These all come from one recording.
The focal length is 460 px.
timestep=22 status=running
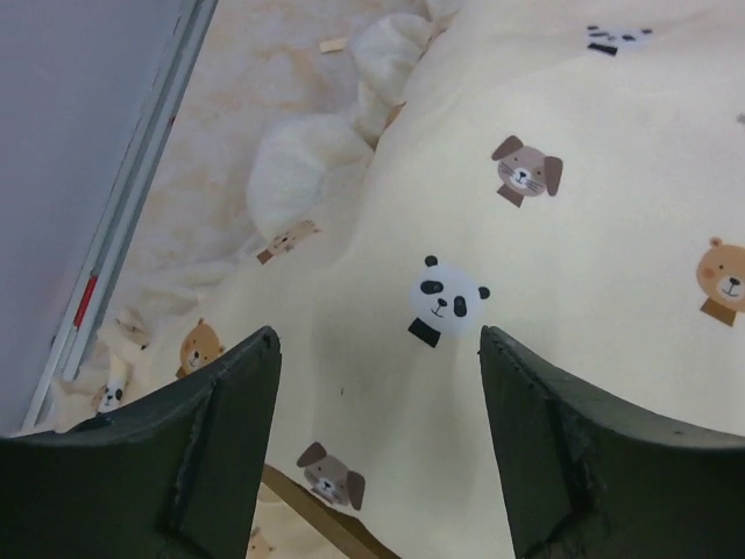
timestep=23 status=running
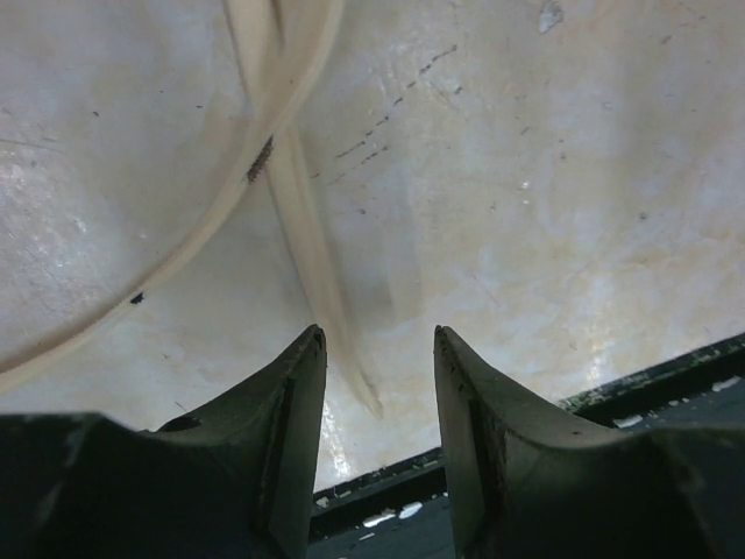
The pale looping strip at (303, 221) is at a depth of 0.15 m.
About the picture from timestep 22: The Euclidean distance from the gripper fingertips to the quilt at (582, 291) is 0.08 m.
